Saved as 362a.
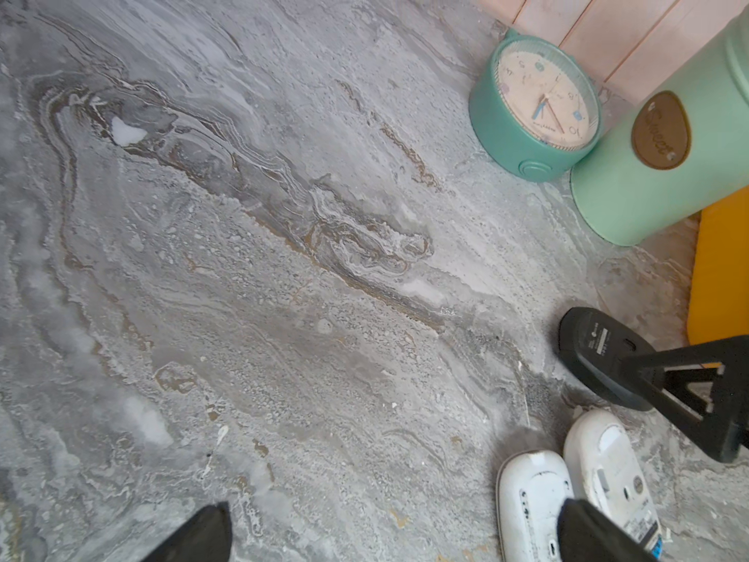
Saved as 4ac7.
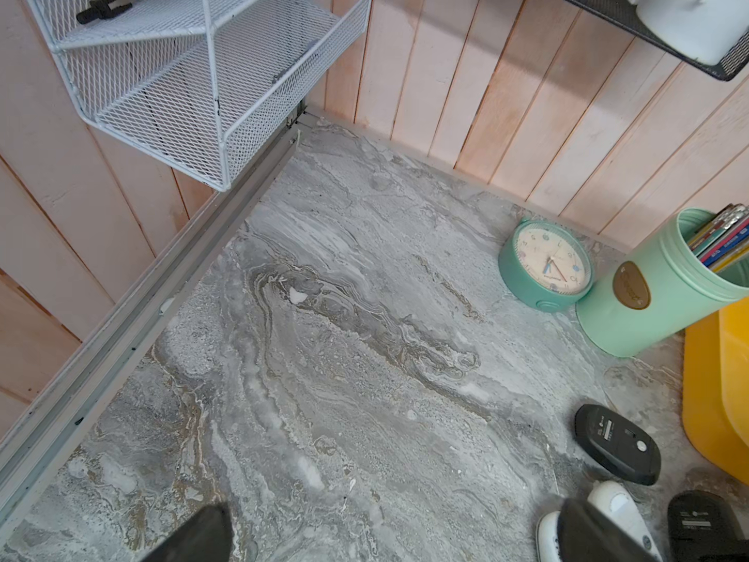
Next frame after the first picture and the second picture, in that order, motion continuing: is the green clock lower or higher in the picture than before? Lower
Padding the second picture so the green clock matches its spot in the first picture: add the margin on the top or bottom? Bottom
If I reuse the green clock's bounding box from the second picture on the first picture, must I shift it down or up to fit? Up
